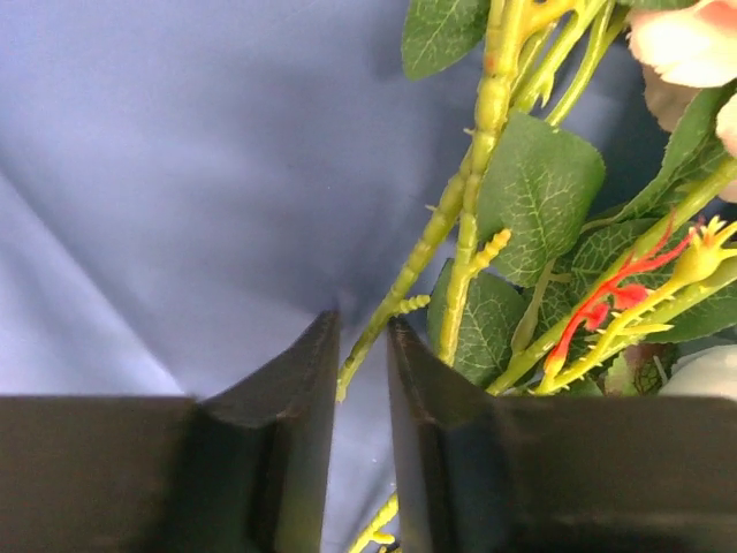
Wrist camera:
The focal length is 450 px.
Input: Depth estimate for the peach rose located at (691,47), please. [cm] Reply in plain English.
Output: The camera sees the peach rose located at (691,47) at a depth of 8.0 cm.
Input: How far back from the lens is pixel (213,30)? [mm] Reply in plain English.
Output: The depth of pixel (213,30) is 116 mm.
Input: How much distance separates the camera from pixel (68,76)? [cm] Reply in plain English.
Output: Pixel (68,76) lies at roughly 12.6 cm from the camera.
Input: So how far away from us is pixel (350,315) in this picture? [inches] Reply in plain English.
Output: The estimated depth of pixel (350,315) from the camera is 5.9 in.
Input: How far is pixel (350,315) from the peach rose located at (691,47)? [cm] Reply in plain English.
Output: distance from pixel (350,315) to the peach rose located at (691,47) is roughly 10.9 cm
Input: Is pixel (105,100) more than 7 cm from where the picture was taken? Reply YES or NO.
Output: YES
